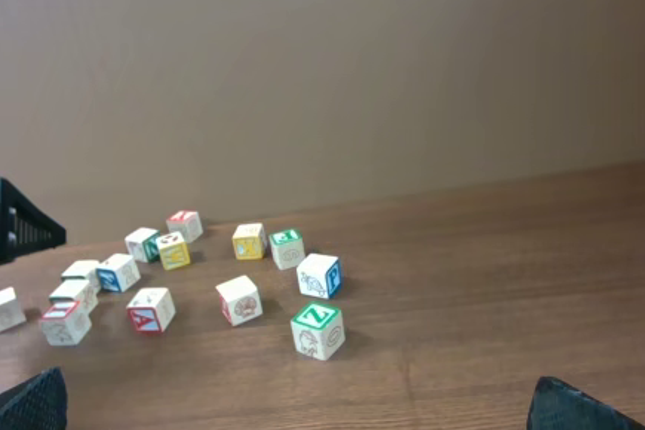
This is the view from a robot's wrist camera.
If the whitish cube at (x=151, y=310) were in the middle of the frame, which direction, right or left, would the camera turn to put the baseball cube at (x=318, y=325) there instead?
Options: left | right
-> right
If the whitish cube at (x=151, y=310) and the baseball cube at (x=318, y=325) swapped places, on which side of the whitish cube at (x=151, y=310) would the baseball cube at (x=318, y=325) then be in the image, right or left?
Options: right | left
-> left
